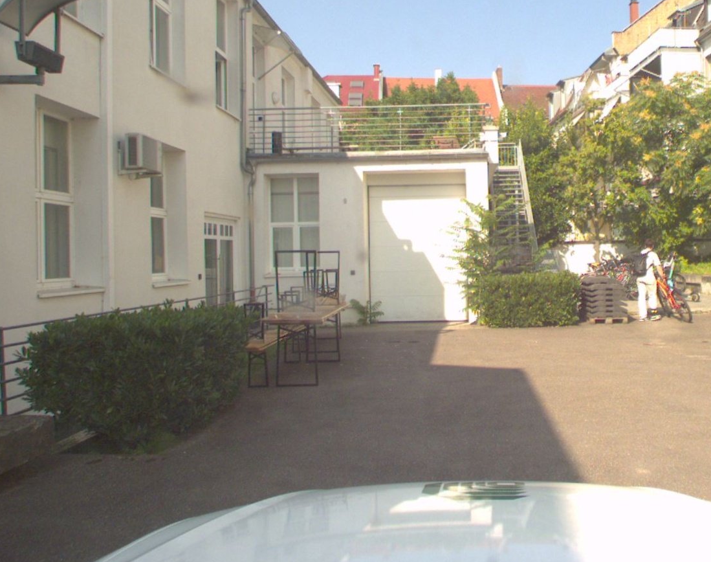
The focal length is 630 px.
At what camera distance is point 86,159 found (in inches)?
380

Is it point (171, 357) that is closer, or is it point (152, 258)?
point (171, 357)

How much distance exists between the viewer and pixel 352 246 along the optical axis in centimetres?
1513

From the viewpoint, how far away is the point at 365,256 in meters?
15.3

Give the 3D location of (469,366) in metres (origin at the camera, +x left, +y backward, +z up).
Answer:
(-1.55, -8.27, -1.11)

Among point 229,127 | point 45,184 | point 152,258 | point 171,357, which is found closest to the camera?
point 171,357

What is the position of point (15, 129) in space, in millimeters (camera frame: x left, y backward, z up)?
(3836, -7993, 1750)

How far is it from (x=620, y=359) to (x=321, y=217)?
8604 mm

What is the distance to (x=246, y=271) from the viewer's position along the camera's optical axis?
51.2ft

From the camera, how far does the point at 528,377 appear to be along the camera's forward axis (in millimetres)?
7399

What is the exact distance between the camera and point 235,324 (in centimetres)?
615

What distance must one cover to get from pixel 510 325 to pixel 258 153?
24.0 feet

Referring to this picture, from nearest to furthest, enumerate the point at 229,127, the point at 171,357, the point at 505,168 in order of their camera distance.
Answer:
the point at 171,357 → the point at 229,127 → the point at 505,168

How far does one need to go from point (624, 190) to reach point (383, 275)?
8.75 meters

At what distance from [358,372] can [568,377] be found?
8.66 feet

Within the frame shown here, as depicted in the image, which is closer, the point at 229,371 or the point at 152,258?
the point at 229,371

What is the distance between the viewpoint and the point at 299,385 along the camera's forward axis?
24.8ft

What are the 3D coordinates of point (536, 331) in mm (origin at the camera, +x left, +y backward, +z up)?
(-3523, -11737, -964)

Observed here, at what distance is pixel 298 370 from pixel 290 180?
8.24 meters

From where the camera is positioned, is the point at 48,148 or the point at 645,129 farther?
the point at 645,129

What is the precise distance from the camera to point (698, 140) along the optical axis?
18.4m

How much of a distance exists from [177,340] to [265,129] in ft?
42.6

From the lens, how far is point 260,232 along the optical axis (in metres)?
15.5
